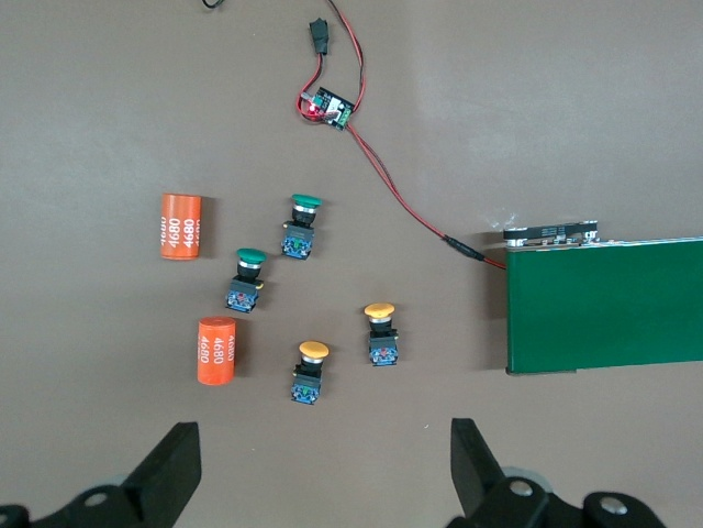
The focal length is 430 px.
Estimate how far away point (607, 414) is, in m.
0.594
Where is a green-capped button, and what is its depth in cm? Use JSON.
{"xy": [249, 255], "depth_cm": 53.7}
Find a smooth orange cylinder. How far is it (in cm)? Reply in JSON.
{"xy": [179, 209], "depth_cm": 51.8}
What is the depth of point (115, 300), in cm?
57.4
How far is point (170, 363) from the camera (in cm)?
58.8
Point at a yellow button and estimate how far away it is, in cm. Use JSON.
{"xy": [311, 349], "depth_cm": 56.2}
